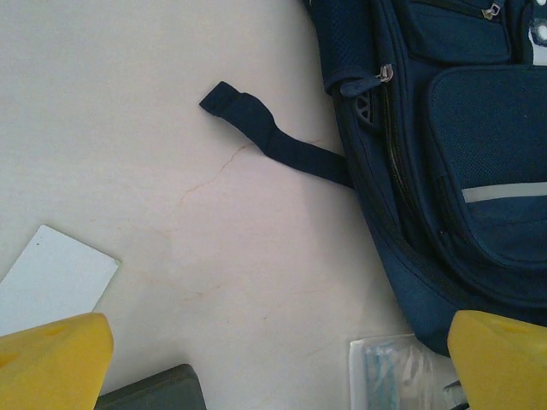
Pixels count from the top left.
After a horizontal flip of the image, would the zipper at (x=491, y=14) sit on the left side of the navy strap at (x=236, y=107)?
Yes

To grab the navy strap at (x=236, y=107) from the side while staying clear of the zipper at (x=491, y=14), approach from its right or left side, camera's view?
Left

